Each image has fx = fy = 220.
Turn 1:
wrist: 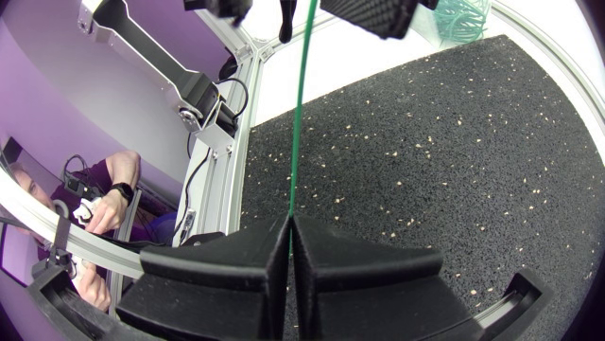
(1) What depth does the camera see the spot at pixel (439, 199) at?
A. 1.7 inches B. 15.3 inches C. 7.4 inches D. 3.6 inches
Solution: C
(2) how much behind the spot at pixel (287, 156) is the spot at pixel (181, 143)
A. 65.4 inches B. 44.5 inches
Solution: B
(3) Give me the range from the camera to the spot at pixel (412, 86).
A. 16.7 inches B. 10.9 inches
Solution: B
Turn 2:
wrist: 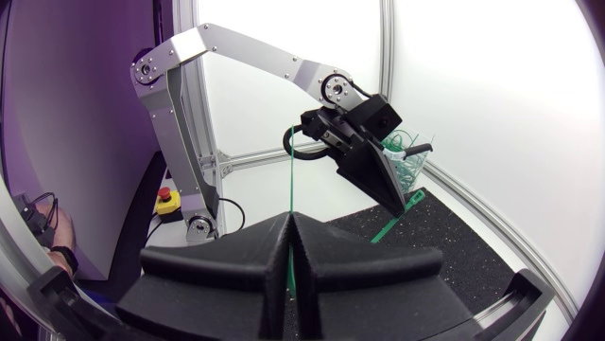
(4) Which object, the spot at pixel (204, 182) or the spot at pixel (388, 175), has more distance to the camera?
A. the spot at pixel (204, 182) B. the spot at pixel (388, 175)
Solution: A
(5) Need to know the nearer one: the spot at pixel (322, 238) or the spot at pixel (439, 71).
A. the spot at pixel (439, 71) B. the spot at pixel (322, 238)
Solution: B
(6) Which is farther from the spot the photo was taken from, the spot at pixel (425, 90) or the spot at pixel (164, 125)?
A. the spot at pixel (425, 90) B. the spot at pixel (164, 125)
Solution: A
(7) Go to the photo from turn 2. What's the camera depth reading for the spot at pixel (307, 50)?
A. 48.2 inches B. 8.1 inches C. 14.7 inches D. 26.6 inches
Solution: D
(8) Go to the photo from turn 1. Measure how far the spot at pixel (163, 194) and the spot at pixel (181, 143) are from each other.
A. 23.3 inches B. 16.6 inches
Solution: B
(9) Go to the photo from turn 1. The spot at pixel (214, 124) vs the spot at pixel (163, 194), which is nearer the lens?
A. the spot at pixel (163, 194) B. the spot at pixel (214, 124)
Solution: B
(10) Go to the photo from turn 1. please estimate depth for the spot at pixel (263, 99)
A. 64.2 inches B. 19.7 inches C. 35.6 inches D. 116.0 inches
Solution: B
